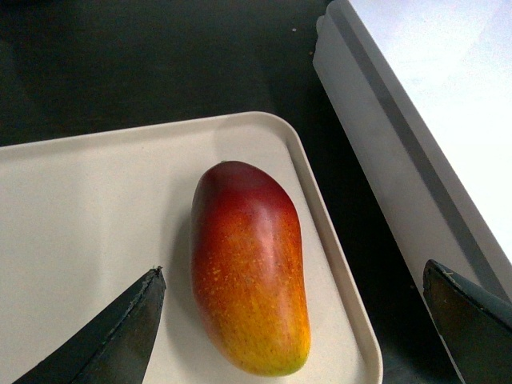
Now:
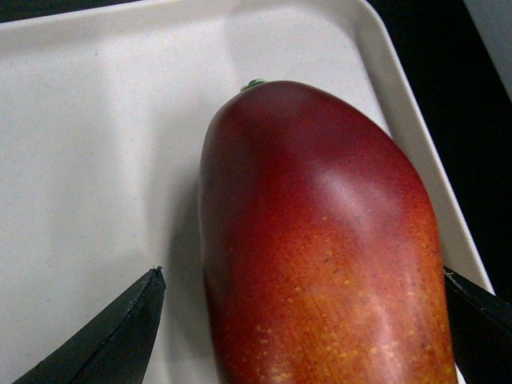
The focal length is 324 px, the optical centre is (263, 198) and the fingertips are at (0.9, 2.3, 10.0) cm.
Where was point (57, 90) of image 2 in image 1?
[119, 165]
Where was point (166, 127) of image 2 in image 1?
[176, 185]
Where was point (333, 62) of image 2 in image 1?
[273, 154]
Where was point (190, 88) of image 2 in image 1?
[191, 165]
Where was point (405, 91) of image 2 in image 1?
[307, 168]
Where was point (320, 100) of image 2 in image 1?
[250, 168]
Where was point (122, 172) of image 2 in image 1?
[150, 208]
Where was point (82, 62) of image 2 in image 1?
[134, 151]
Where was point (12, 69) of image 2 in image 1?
[97, 154]
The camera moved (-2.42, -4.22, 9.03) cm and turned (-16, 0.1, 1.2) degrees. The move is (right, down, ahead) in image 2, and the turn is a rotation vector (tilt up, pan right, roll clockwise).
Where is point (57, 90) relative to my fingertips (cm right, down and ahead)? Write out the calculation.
Same point in image 1: (119, 165)
Lens distortion: small
Corrected for the turn = (119, 165) rotated by (16, -0.1, -1.2) degrees = (106, 72)
Shift in x = 106 - 57 = 49 px
Pixels from centre = 106 - 263 = -157 px
Depth = (focal length * move right - pixels from centre * move ahead) / shift = (324 * (-2.42) - (-157) * 9.03) / 49 = (-784.08 - (-1417.71)) / 49 = 633.63 / 49 = 12.9 cm
Right of the camera = (x - centre x) * depth / focal length = (57 - 263) * 12.9 / 324 = -8.2 cm
Down from the camera = (y - centre y) * depth / focal length = (90 - 198) * 12.9 / 324 = -4.3 cm
Offset = (right, down, depth) - fingertips = (-8.2, -4.3, 12.9) - (0.9, 2.3, 10.0) = (-9.1, -6.6, 2.9) cm
Between the fingers? no
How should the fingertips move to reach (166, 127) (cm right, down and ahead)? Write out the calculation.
Same point in image 1: (176, 185)
Lens distortion: small
Corrected for the turn = (176, 185) rotated by (16, -0.1, -1.2) degrees = (170, 93)
Shift in y = 93 - 127 = -34 px
Pixels from centre = 93 - 198 = -105 px
Depth = (focal length * move down - pixels from centre * move ahead) / shift = (324 * (-4.22) - (-105) * 9.03) / (-34) = (-1367.28 - (-948.15)) / (-34) = -419.13 / (-34) = 12.3 cm
Right of the camera = (x - centre x) * depth / focal length = (166 - 263) * 12.3 / 324 = -3.7 cm
Down from the camera = (y - centre y) * depth / focal length = (127 - 198) * 12.3 / 324 = -2.7 cm
Offset = (right, down, depth) - fingertips = (-3.7, -2.7, 12.3) - (0.9, 2.3, 10.0) = (-4.6, -5.0, 2.3) cm
Between the fingers? no
